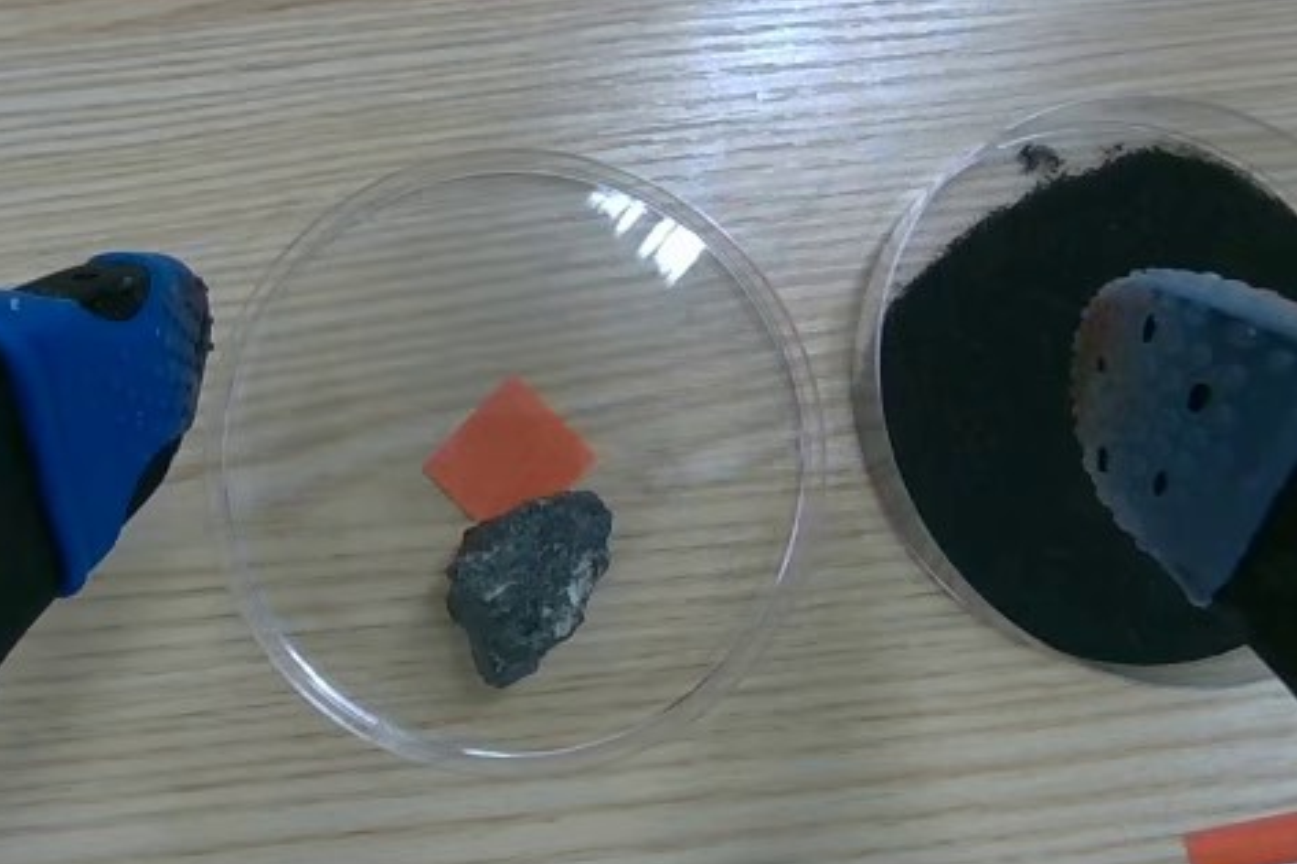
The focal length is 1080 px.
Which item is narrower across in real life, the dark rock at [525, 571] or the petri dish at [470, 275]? The dark rock
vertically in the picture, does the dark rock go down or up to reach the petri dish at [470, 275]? Up
